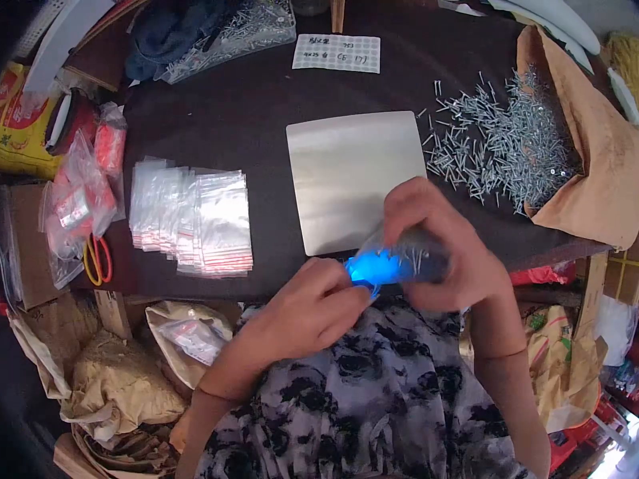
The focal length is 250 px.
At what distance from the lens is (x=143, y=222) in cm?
31.4

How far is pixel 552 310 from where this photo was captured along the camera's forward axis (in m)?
0.43

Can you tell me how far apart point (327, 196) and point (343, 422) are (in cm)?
41.4

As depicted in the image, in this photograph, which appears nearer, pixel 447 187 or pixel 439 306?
pixel 439 306

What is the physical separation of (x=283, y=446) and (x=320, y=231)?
0.40 m

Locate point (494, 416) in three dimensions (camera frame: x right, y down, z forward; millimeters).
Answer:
(166, 177, 146)

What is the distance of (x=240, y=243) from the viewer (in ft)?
1.05

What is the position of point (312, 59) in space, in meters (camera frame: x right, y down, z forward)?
(-0.016, -0.262, 0.287)

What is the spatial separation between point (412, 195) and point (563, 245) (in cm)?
41.6

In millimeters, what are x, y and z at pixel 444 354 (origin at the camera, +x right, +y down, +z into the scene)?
(151, 142, 249)

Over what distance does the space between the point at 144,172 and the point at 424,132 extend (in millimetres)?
429

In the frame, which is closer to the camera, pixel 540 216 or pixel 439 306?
pixel 439 306

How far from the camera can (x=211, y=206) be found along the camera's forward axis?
0.32m

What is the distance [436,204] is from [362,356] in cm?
20.4

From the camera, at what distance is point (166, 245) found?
314 millimetres

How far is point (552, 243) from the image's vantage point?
29.7cm

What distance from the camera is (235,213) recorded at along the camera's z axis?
0.32 meters

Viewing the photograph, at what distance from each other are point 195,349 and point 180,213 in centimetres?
32.4

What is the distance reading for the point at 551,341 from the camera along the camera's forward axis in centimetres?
41.0

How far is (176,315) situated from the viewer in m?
0.44
